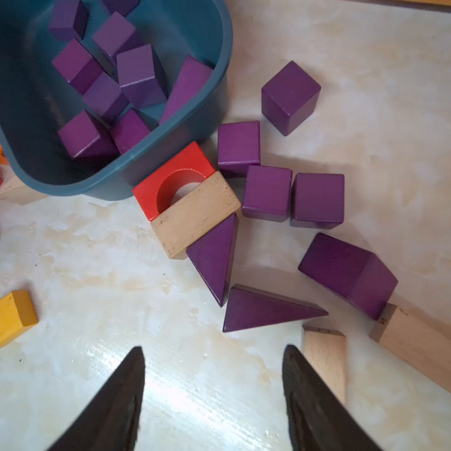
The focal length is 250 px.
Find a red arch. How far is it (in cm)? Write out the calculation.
Location: (173, 179)
Opposite edges: (140, 205), (205, 156)
Apparent size = √((205 − 140)² + (205 − 156)²) = 81 px
Physical size ≈ 5.6 cm
Depth = focal length × physical size / apparent size = 250 × 5.6 / 81 = 17.3 cm
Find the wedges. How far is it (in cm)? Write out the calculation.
Location: (214, 261)
Opposite edges: (186, 254), (232, 261)
Apparent size = √((232 − 186)² + (261 − 254)²) = 47 px
Physical size ≈ 3.0 cm
Depth = focal length × physical size / apparent size = 250 × 3.0 / 47 = 16.0 cm
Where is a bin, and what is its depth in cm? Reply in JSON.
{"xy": [82, 188], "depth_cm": 14.8}
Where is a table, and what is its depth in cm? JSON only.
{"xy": [433, 117], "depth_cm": 18.2}
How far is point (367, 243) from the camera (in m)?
0.176
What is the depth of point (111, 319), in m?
0.199
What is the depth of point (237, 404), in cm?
17.2
